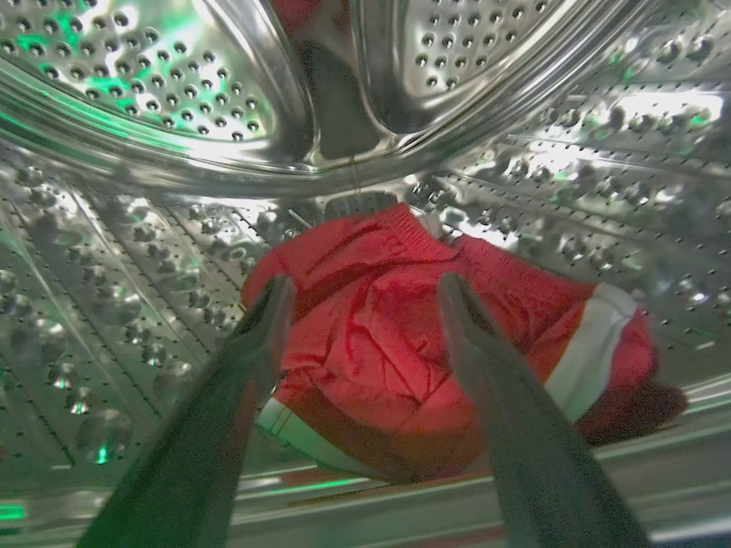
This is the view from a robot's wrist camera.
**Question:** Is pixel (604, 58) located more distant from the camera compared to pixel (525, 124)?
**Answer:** no

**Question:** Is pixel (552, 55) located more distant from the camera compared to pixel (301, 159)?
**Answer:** no

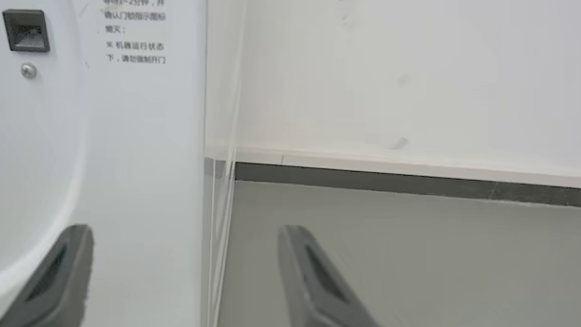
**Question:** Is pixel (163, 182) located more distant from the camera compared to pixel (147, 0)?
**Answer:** yes

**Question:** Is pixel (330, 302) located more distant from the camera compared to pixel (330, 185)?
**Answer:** no

